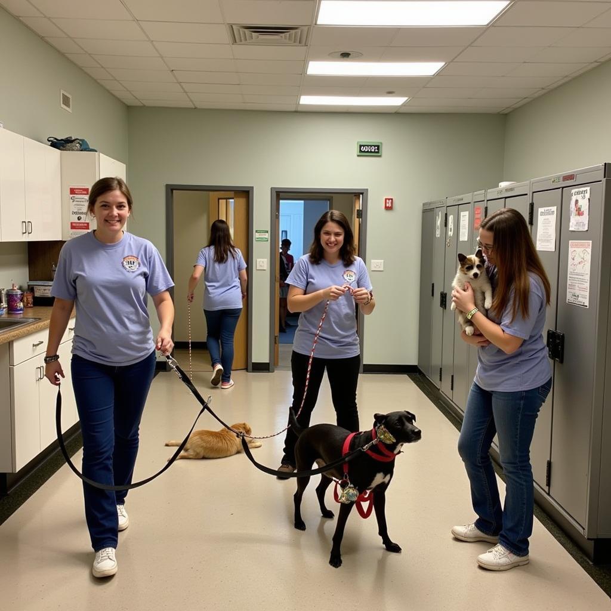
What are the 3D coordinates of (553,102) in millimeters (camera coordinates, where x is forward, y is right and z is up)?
(5441, 2241, 1831)

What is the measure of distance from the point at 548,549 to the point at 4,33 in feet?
13.8

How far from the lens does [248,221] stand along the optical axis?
260 inches

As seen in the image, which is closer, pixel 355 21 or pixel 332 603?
pixel 332 603

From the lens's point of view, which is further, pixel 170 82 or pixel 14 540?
pixel 170 82

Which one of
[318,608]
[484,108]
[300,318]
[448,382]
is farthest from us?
[484,108]

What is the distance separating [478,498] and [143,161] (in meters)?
5.09

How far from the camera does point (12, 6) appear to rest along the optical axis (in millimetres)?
3633

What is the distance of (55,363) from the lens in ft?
8.27

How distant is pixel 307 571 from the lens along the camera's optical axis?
2.57m

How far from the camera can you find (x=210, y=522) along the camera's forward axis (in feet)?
9.93

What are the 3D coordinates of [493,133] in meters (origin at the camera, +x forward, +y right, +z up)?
(6.56, 2.05, 1.88)

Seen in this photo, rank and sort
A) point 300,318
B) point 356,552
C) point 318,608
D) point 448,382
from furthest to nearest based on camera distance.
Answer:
1. point 448,382
2. point 300,318
3. point 356,552
4. point 318,608

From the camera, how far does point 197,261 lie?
5.77 m

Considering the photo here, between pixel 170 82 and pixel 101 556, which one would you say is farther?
pixel 170 82

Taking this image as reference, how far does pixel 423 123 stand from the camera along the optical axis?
655 centimetres

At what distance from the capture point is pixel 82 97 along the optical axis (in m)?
5.11

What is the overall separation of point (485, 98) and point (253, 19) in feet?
9.53

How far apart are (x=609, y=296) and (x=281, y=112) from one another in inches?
185

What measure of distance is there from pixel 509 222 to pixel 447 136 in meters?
4.44

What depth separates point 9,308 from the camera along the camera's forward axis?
3826 millimetres

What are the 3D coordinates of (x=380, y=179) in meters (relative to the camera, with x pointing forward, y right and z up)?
(6.59, 0.82, 1.37)

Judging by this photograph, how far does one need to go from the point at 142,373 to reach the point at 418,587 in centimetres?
146
